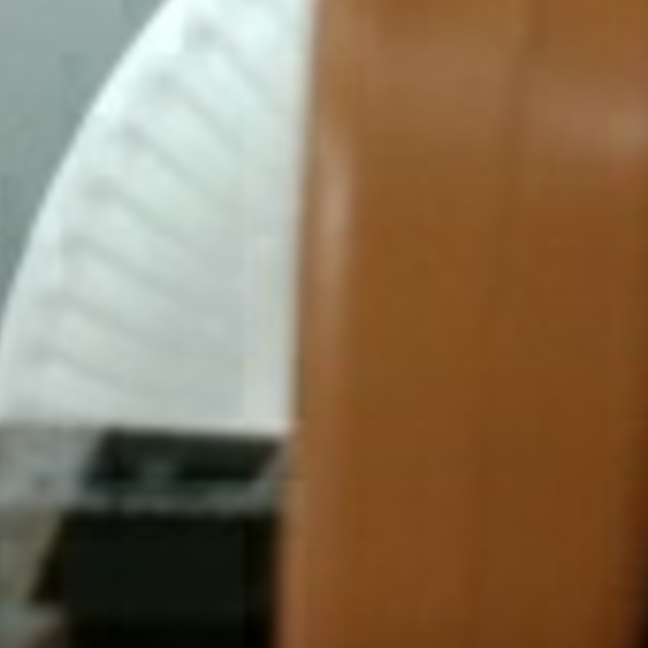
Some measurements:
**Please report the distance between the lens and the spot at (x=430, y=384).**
1.7 in.

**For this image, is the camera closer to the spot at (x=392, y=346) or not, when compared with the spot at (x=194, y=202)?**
Yes.

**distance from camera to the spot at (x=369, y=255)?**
1.6 in.

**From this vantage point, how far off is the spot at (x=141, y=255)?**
It's roughly 6.5 in from the lens.

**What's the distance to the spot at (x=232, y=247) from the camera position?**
The spot at (x=232, y=247) sits about 6.4 in away.

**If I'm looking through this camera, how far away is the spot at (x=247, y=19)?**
5.9 in or so.

